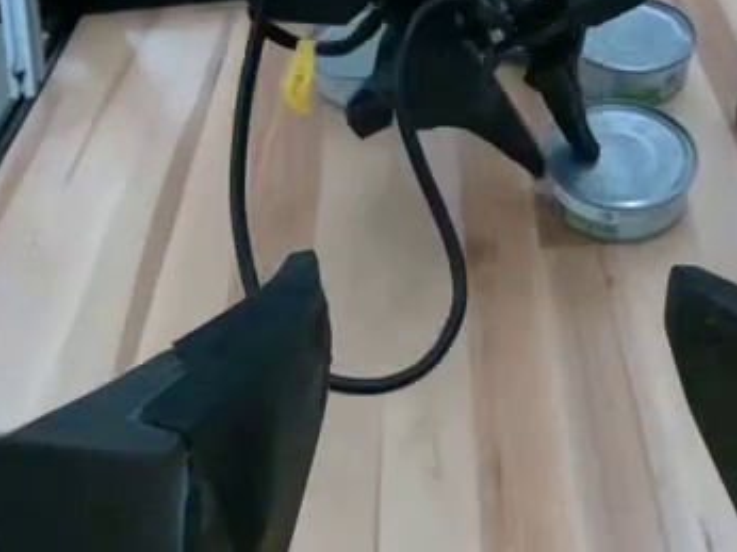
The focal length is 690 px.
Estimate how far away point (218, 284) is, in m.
0.397
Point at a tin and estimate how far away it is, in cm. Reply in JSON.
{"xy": [618, 197], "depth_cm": 37.8}
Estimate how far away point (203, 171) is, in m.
0.461
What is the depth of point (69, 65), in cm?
56.2
